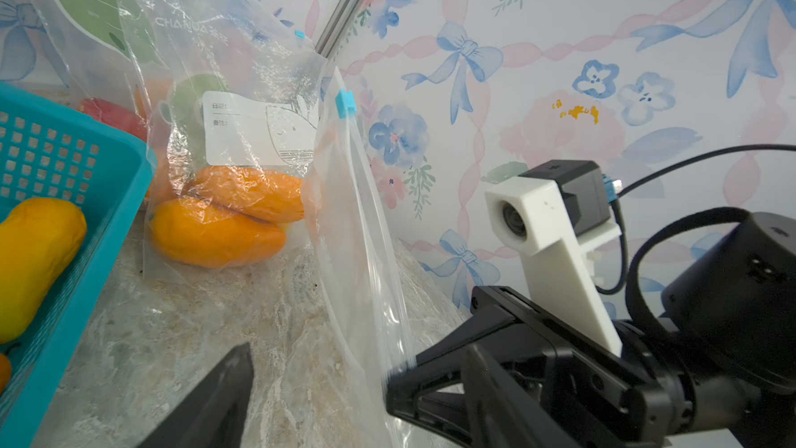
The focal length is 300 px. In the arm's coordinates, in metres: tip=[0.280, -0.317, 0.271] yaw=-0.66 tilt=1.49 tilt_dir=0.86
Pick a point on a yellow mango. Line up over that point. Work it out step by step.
Yellow mango: at (10, 271)
Going straight down, the gripper lands: below the image
Gap right in the image: about -0.174 m
Gap up in the image: about 0.103 m
Image right, in the arm's axes = (cos(yaw), sin(yaw)) = (cos(-0.66), sin(-0.66)) = (0.790, -0.613)
Image up, in the arm's axes = (-sin(yaw), cos(yaw)) = (0.613, 0.790)
Move = gap right * image right + gap up * image up = -0.174 * (0.790, -0.613) + 0.103 * (0.613, 0.790) = (-0.074, 0.188) m
Goal = tip + move = (0.280, -0.317) + (-0.074, 0.188) = (0.206, -0.129) m
Length of the move = sqrt((-0.074)^2 + 0.188^2) = 0.202 m
Lined up before moving (within 0.02 m)? 0.202 >= 0.02, so no
